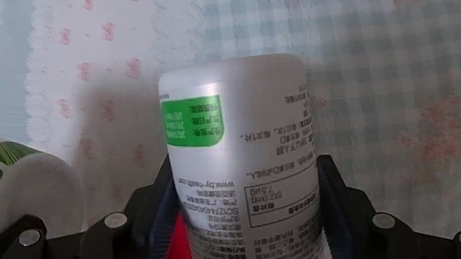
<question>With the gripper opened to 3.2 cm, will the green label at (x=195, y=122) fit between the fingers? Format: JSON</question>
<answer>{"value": true}</answer>
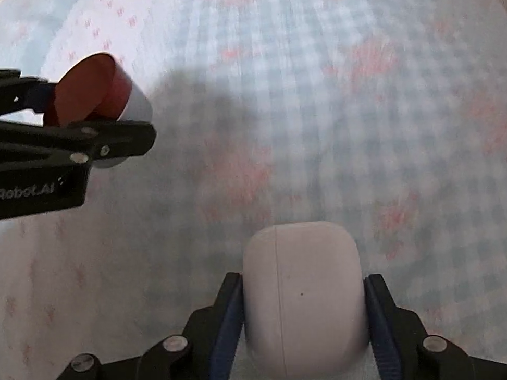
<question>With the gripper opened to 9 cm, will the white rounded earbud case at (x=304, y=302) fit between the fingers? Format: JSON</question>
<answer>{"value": true}</answer>
